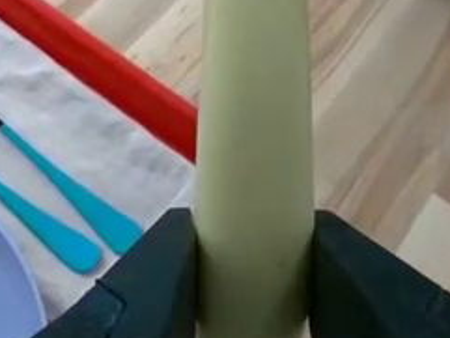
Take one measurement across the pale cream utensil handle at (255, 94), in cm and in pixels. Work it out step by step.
Actual size ≈ 1.7 cm
Opposite edges: (200, 94), (310, 94)
Apparent size = 310 - 200 = 110 px
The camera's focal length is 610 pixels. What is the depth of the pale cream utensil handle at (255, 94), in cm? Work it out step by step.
Depth = focal length · actual size / apparent size = 610 · 1.7 / 110 = 9.4 cm
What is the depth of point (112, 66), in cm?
38.9
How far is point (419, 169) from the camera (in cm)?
40.6
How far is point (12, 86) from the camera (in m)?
0.388
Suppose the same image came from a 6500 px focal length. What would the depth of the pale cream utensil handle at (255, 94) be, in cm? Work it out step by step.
Depth = focal length · actual size / apparent size = 6500 · 1.7 / 110 = 100.5 cm
